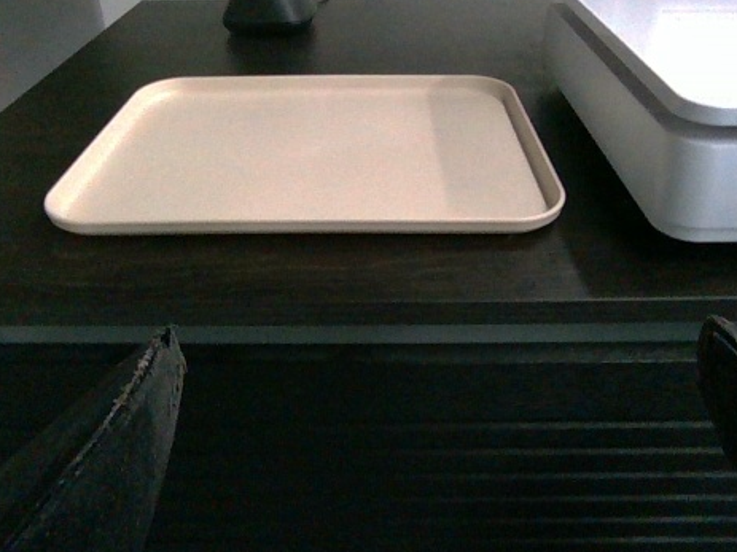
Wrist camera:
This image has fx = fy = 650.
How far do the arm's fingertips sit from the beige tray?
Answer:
Roughly 35.5cm
